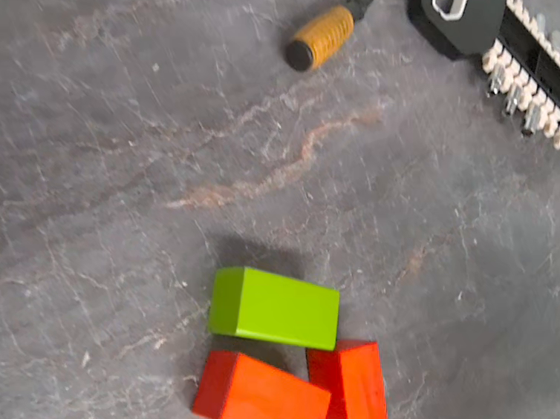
**Question:** distance from camera to the green block seen at <263, 307>?
A. 13.9 cm
B. 8.2 cm
C. 4.9 cm
D. 23.3 cm
**Answer:** D.

**Question:** The green block seen at <263, 307> from the red block seen at <252, 397>, distance?
A. 1.9 cm
B. 3.8 cm
**Answer:** B.

